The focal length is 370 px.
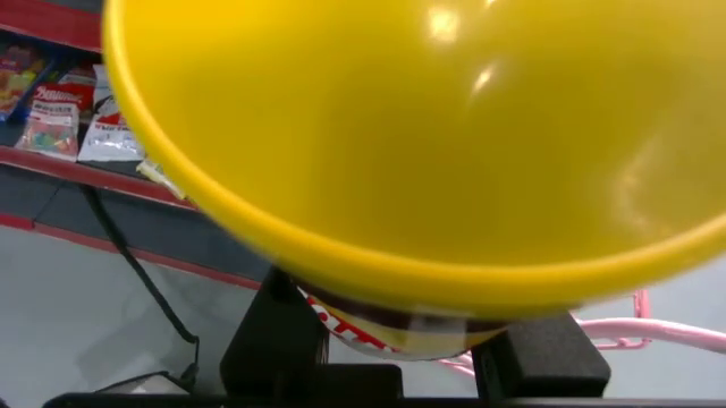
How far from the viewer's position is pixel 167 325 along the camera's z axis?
3.610 ft

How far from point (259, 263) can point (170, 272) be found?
1.002ft

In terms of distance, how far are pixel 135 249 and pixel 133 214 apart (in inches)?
4.43

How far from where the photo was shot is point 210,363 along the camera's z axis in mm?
1065

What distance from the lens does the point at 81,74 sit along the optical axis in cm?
85.2

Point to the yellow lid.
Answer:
(431, 135)

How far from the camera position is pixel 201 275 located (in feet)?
3.828

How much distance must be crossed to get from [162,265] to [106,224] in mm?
202

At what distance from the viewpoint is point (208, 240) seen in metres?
1.121

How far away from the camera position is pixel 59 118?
77.8 cm

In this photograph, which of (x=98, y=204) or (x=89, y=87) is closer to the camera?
(x=89, y=87)

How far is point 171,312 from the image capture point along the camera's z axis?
111.7 centimetres

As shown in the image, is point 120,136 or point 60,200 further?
point 60,200

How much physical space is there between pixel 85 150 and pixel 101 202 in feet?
1.490

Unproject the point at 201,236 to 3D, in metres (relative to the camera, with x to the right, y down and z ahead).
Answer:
(-0.486, 0.095, 1.126)

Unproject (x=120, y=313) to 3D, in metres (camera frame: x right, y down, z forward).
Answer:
(-0.719, 0.323, 1.107)

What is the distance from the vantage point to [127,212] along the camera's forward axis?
3.745 feet
